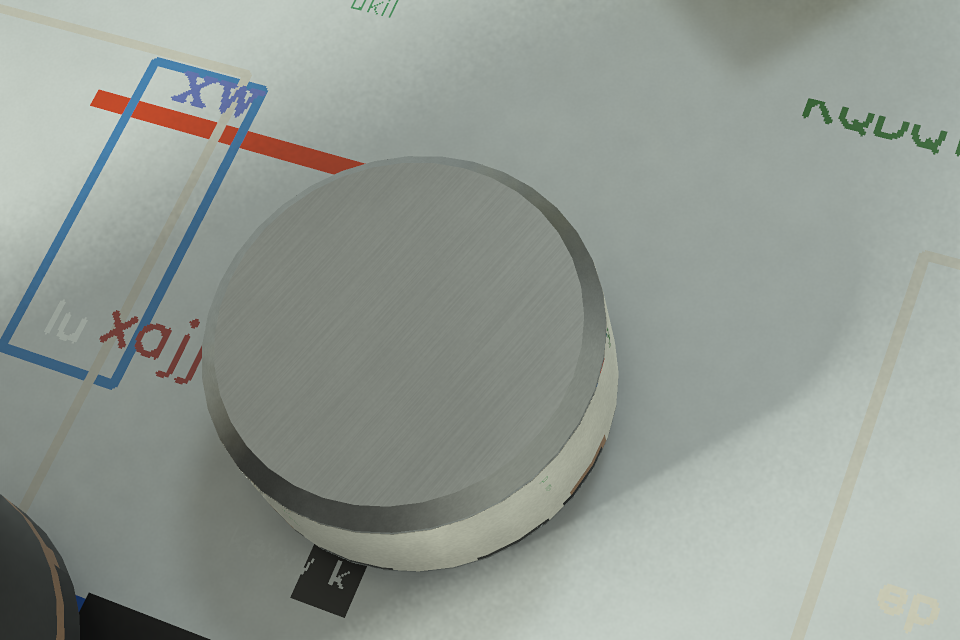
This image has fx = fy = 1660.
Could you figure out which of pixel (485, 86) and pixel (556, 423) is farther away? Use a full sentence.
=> In this photo, of pixel (485, 86) and pixel (556, 423), the more distant one is pixel (485, 86).
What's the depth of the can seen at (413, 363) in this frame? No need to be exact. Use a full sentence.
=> The z-distance from the camera to the can seen at (413, 363) is 334 mm.
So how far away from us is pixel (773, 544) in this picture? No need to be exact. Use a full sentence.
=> Relative to the camera, pixel (773, 544) sits at a depth of 342 mm.
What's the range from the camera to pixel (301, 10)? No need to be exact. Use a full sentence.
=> The camera sees pixel (301, 10) at a depth of 420 mm.
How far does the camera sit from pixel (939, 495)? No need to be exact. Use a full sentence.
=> From the lens, pixel (939, 495) is about 340 mm away.
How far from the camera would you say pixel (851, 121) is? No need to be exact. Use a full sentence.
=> The depth of pixel (851, 121) is 380 mm.
